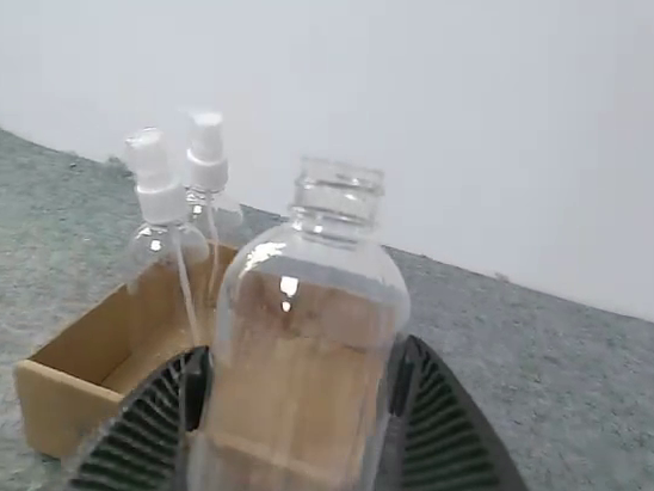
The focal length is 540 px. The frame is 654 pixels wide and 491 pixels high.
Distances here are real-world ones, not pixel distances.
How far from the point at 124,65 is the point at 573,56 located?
41.0cm

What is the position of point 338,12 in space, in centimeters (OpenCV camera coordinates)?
(0.9, -19.0, 44.0)

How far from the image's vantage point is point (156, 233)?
0.891ft

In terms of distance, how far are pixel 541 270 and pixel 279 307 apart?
15.54 inches

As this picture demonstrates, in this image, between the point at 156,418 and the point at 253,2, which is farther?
the point at 253,2

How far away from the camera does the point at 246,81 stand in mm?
495

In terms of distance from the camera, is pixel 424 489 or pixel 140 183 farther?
pixel 140 183

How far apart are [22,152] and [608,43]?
0.58 metres

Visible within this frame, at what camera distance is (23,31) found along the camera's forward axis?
22.47 inches

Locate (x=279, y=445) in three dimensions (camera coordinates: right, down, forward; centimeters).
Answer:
(-1.1, 4.5, 12.1)

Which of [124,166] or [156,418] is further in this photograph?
[124,166]

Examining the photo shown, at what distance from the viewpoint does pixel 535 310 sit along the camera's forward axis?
438 millimetres

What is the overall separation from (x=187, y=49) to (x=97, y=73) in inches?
4.68

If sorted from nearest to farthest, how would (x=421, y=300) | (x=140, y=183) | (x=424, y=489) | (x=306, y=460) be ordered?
1. (x=424, y=489)
2. (x=306, y=460)
3. (x=140, y=183)
4. (x=421, y=300)

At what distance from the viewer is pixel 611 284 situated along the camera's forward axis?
1.459 feet

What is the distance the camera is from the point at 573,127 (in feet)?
1.35

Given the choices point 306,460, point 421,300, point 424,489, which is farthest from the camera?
point 421,300

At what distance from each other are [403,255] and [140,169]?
0.29 metres

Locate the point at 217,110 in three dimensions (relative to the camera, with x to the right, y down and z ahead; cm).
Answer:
(-10.5, -13.0, 51.9)

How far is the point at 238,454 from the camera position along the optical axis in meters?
0.12

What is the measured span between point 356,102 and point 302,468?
384 mm

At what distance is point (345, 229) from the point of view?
123mm

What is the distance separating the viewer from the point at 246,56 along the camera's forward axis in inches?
19.10
